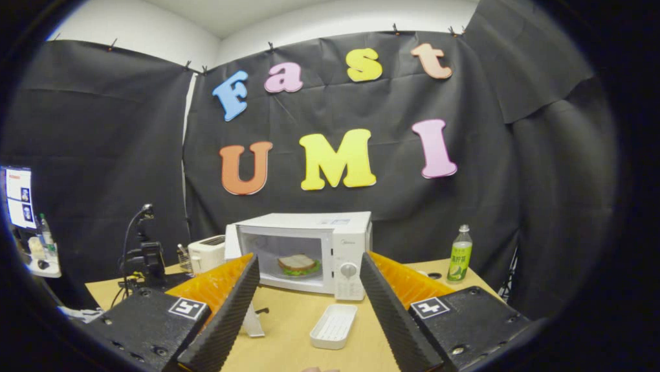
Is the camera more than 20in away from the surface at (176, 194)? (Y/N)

Y

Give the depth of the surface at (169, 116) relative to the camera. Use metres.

0.98

